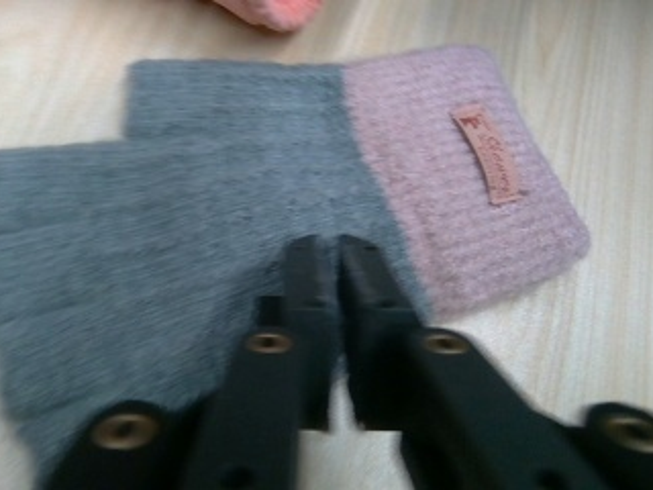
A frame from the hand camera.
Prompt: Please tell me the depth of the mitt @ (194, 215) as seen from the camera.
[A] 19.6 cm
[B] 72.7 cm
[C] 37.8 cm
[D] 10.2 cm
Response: D

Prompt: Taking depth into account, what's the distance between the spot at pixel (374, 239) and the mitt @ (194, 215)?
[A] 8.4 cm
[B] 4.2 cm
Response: B

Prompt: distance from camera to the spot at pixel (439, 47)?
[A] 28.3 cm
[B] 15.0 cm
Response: B

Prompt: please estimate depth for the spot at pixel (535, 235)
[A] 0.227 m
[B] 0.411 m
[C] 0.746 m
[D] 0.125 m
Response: D

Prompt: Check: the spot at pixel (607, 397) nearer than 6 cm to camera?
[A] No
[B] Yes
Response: A

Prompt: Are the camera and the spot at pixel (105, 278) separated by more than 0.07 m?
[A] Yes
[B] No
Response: A

